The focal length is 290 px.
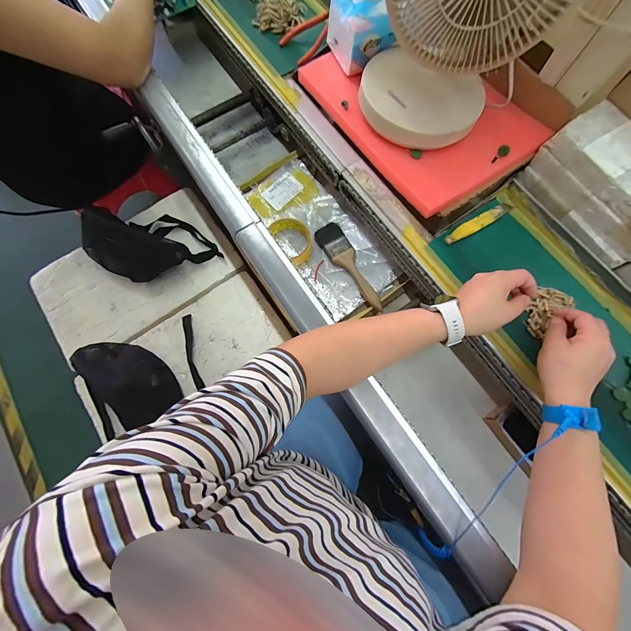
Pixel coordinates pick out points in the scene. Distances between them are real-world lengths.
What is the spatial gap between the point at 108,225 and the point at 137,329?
23.0 centimetres

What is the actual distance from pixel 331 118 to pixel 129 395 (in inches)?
24.51

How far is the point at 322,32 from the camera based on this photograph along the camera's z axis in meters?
0.546

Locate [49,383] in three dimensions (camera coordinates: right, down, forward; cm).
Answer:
(-102.0, 26.3, 112.3)

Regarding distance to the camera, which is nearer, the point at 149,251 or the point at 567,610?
the point at 567,610

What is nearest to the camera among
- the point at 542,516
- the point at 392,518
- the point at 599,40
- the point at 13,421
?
the point at 542,516

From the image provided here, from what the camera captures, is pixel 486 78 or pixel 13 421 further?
pixel 13 421

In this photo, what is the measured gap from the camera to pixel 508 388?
43.5 centimetres

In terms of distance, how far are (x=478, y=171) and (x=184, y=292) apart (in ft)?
2.077

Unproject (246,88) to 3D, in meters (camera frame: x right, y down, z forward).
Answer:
(-0.150, -0.494, 0.636)

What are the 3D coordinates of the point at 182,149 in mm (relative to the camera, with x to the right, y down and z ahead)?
(-234, -293, 516)

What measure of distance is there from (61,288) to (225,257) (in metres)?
0.376

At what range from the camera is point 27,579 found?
0.480ft

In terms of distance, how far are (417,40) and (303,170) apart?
289 millimetres

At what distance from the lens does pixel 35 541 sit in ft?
0.522

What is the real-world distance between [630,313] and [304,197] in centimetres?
55.3

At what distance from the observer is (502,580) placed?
33.9 cm

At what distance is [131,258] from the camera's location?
625 mm

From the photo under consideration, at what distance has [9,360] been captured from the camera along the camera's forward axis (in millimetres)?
1081

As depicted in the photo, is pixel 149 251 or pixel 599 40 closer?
pixel 599 40

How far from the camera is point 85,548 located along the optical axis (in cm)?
16.1

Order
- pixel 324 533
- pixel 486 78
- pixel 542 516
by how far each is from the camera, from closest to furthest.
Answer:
1. pixel 324 533
2. pixel 542 516
3. pixel 486 78

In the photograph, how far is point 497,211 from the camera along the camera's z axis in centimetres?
46.9
